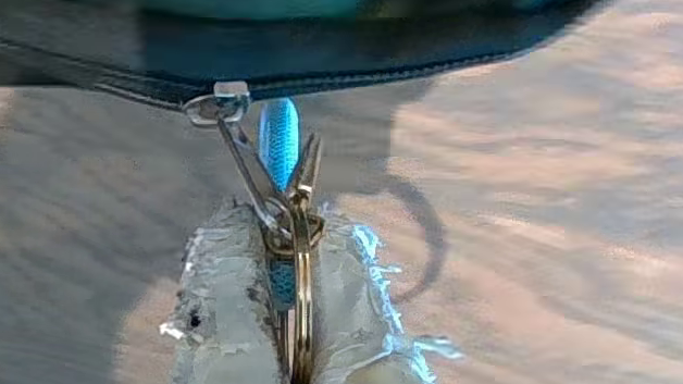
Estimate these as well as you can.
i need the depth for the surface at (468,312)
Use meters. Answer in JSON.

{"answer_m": 0.390}

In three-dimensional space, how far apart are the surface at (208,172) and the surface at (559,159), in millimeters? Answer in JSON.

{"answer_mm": 164}

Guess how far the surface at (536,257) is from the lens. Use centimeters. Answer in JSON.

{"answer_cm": 37.2}

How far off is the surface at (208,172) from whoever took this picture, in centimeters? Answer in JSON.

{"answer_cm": 34.8}

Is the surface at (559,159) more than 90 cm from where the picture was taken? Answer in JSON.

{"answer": false}

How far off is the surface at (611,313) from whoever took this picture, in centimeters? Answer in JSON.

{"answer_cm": 38.9}

